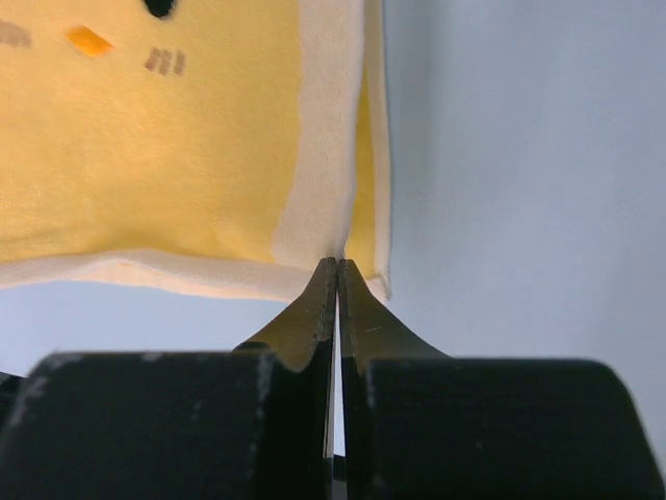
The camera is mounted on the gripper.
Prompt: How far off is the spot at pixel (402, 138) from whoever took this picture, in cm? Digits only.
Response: 16.4

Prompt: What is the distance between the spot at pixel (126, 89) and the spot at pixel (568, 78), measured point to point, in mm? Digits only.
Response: 178

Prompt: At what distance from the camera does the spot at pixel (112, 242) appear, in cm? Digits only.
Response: 21.0

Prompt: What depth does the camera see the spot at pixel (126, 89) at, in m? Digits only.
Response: 0.177

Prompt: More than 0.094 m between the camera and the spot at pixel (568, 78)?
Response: Yes.

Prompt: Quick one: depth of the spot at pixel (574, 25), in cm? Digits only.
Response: 13.4

